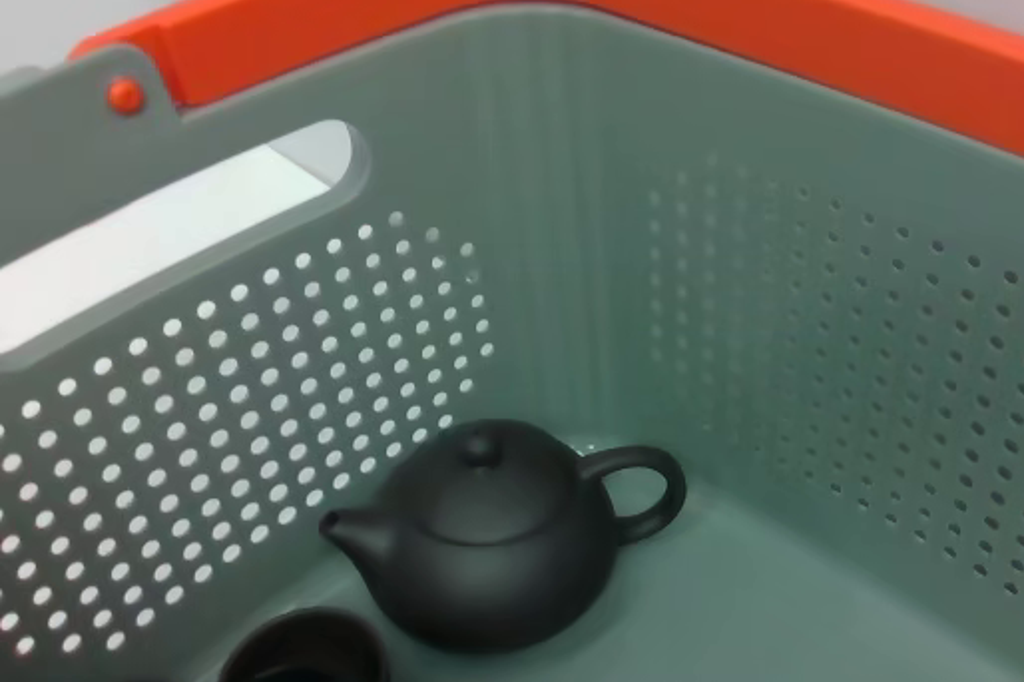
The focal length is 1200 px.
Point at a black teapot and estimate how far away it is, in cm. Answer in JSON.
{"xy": [489, 541], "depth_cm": 35.4}
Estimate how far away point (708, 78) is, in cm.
32.2
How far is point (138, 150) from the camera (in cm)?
29.8
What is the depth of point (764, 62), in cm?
31.0
